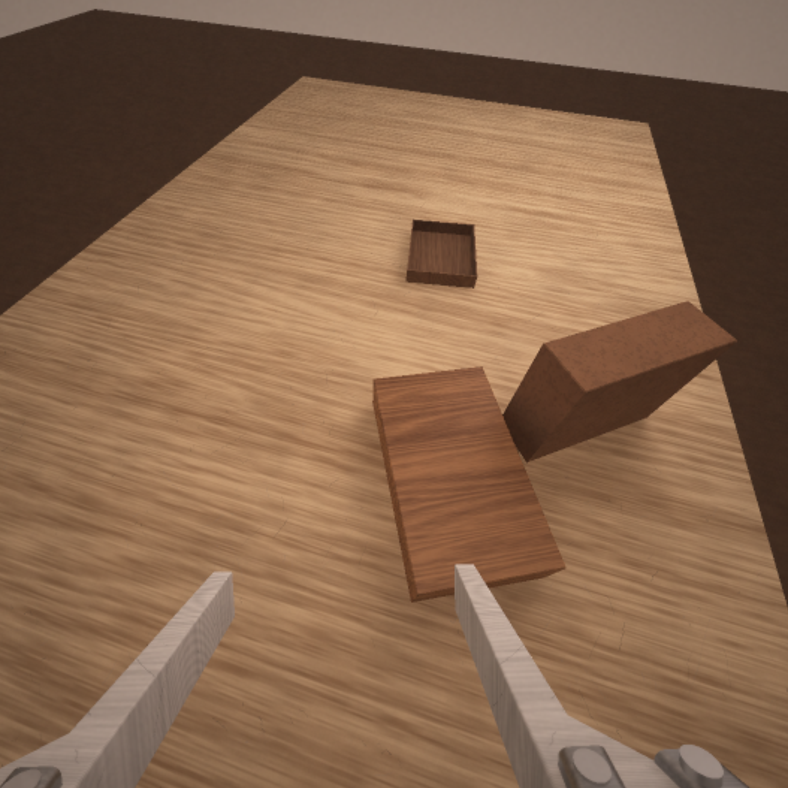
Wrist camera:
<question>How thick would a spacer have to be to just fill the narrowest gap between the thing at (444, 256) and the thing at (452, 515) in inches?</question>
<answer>roughly 6.1 in</answer>
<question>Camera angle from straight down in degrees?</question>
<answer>roughly 36 degrees</answer>
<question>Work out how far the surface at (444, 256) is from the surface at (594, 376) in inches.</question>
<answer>roughly 11.8 in</answer>
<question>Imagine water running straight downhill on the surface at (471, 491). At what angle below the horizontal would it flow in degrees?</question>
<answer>roughly 0 degrees</answer>
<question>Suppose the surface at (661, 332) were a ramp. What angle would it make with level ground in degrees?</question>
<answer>roughly 0 degrees</answer>
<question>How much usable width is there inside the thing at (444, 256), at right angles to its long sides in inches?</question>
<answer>roughly 3.1 in</answer>
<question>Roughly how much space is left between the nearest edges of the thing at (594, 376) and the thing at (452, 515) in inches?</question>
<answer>roughly 0.5 in</answer>
